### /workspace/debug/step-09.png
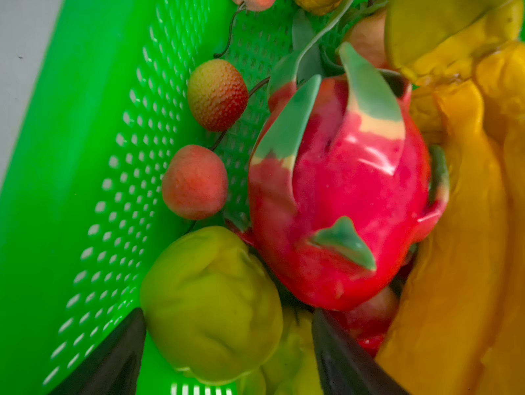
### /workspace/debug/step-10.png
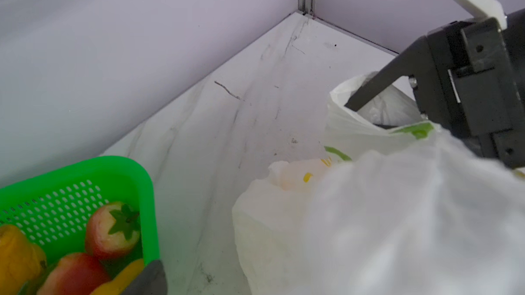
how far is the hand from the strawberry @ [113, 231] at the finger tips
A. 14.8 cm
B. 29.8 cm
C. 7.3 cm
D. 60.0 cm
B
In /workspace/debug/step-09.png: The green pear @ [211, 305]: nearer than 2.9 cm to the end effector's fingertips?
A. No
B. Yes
B
